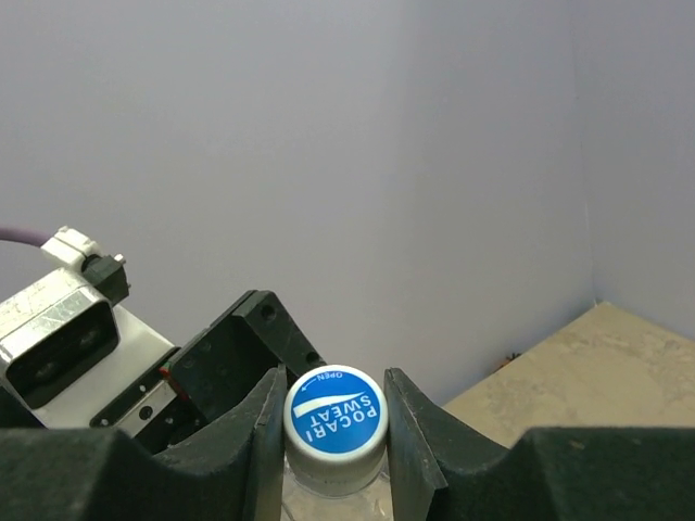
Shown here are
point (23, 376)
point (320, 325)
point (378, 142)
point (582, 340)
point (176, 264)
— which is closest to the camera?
point (23, 376)

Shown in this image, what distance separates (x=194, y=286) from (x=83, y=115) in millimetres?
233

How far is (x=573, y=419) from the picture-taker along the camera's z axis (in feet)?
2.307

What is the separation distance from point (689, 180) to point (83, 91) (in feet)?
2.535

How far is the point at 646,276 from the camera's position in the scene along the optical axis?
2.559 feet

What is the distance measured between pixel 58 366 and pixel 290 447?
0.127m

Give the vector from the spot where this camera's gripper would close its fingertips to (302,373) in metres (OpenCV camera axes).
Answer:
(-0.019, 0.017, 0.079)

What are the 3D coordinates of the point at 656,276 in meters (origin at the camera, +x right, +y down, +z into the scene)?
(0.502, 0.026, 0.763)

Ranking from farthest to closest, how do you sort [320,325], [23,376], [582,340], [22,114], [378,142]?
[582,340] → [320,325] → [378,142] → [22,114] → [23,376]

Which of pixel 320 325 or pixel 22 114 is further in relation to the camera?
pixel 320 325

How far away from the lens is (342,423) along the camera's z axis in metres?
0.116

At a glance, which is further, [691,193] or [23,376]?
[691,193]

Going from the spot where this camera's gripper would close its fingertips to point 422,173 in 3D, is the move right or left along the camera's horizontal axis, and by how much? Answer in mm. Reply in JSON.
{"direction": "right", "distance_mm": 112}

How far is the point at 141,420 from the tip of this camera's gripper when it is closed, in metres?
0.109

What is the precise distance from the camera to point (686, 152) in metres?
0.634

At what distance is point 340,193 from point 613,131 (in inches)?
17.17

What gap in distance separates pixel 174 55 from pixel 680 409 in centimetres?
80.6

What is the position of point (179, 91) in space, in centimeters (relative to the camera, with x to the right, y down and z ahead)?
(-19.1, -19.2, 53.5)

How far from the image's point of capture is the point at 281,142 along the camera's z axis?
1.954ft

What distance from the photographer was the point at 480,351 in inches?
32.75

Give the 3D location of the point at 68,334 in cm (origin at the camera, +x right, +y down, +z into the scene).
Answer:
(-10.5, 2.8, 17.6)

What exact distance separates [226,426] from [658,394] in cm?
78.7

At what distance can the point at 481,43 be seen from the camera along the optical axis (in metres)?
0.657

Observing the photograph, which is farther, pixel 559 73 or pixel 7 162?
pixel 559 73

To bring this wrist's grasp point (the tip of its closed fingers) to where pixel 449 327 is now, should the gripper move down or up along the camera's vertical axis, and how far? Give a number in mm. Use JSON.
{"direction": "down", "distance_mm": 74}

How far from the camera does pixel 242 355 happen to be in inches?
8.81

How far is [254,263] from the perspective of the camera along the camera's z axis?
62.9 cm
